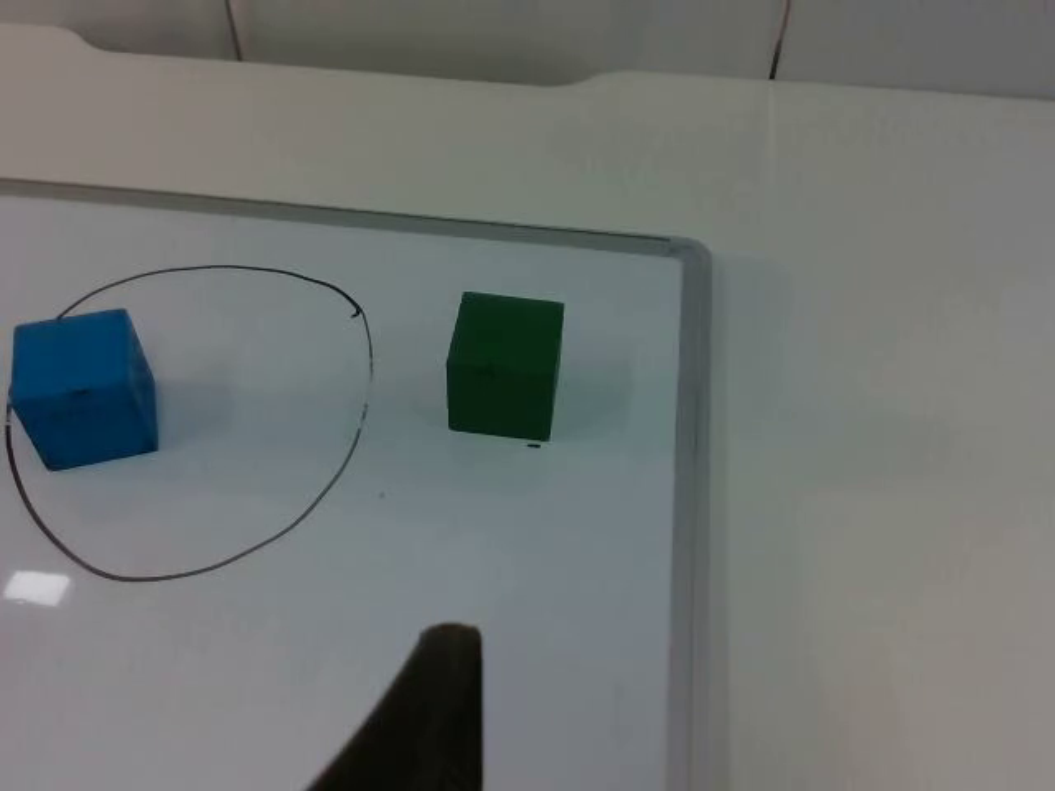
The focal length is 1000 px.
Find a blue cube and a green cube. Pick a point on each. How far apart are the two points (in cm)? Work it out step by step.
Blue cube: at (83, 388), depth ≈ 43.2 cm
Green cube: at (503, 365), depth ≈ 44.6 cm
Offset across the image ≈ 17.9 cm
Depth offset = 44.6 − 43.2 = 1.4 cm
Total distance = √(offset across the image² + depth offset²) = √(17.9² + 1.4²) = 18.0 cm
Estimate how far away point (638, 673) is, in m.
0.401
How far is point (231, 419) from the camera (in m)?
0.489
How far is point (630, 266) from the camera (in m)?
0.568
